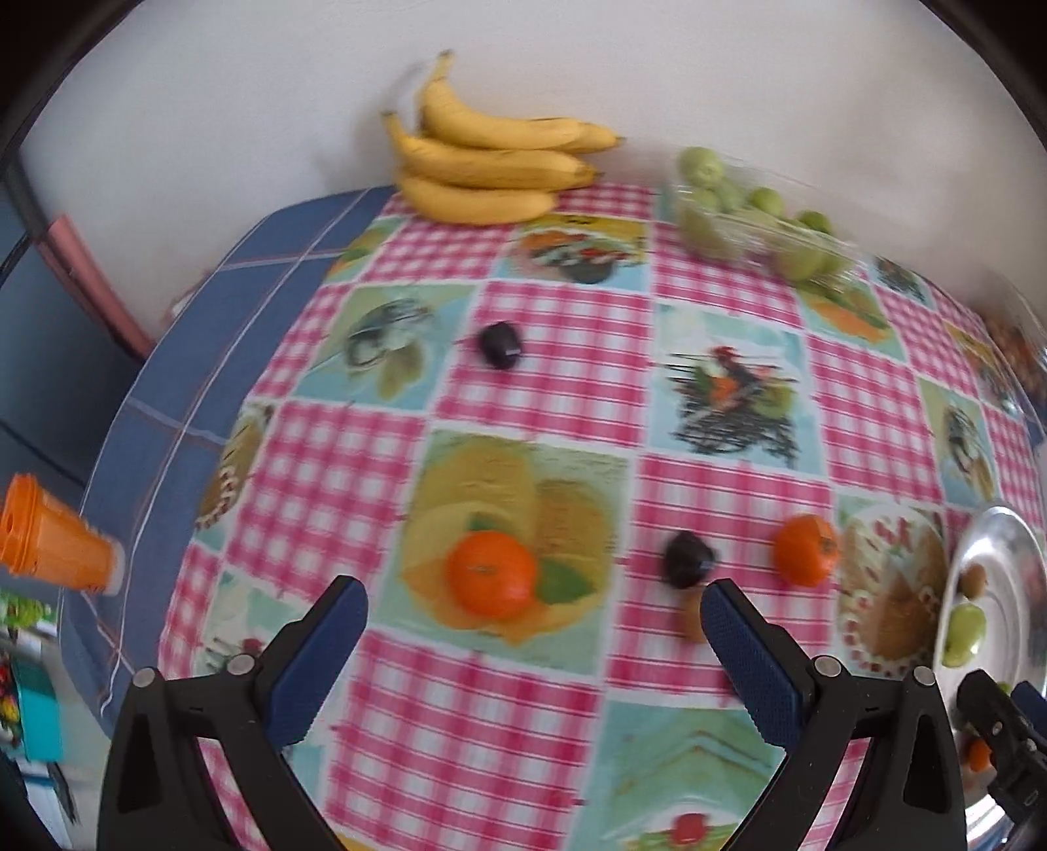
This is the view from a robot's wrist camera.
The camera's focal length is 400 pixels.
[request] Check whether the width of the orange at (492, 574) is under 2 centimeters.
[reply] No
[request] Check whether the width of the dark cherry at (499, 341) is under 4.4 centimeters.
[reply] Yes
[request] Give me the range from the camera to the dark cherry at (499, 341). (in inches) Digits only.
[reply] 9.1
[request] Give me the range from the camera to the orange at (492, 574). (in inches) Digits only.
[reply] 6.4
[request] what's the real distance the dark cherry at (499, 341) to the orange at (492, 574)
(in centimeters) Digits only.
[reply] 13.7
